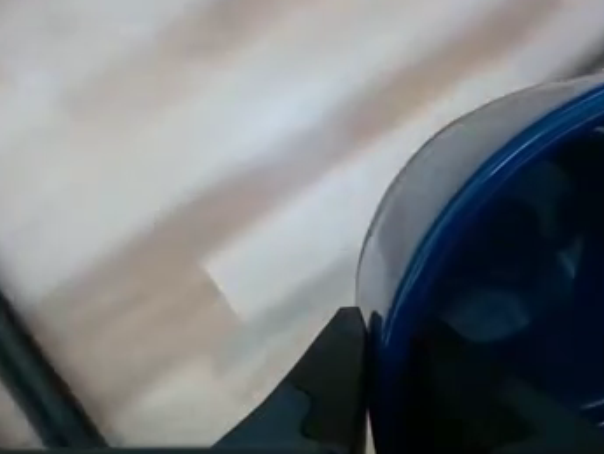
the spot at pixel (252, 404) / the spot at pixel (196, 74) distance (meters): 0.200
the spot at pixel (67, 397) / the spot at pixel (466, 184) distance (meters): 0.322
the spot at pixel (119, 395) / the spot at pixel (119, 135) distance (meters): 0.154
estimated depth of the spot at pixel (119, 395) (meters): 0.339
